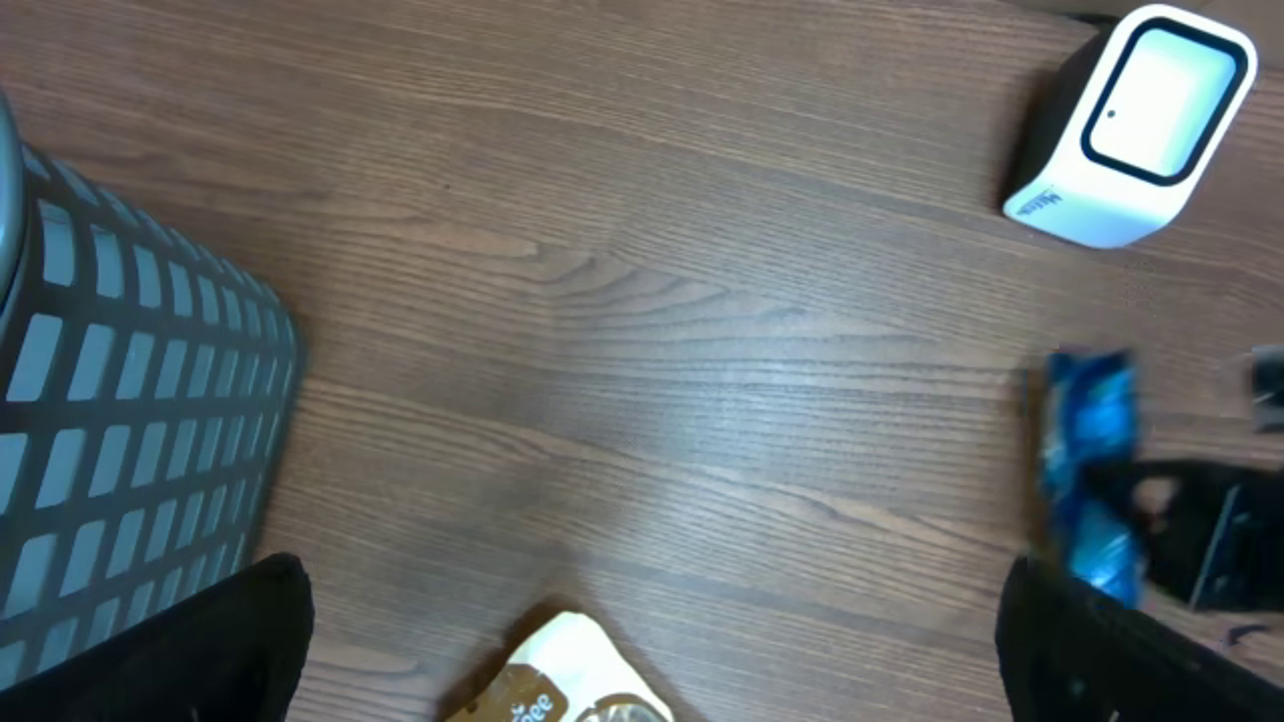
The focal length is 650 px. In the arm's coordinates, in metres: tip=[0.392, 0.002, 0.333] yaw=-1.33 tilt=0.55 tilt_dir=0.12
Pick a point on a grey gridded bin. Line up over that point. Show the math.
Grey gridded bin: at (149, 339)
Where the gripper would land: (606, 458)
Offset right in the image ≈ -0.175 m
Offset up in the image ≈ 0.053 m
Image right, in the arm's axes = (cos(yaw), sin(yaw)) = (cos(-1.33), sin(-1.33)) = (0.238, -0.971)
Image up, in the arm's axes = (-sin(yaw), cos(yaw)) = (0.971, 0.238)
Move = offset right * image right + offset up * image up = -0.175 * (0.238, -0.971) + 0.053 * (0.971, 0.238) = (0.010, 0.183) m
Goal = tip + move = (0.392, 0.002) + (0.010, 0.183) = (0.402, 0.185) m
Distance to move = sqrt(0.010^2 + 0.183^2) = 0.183 m
Lined up already (within 0.02 m)? 0.183 >= 0.02, so no
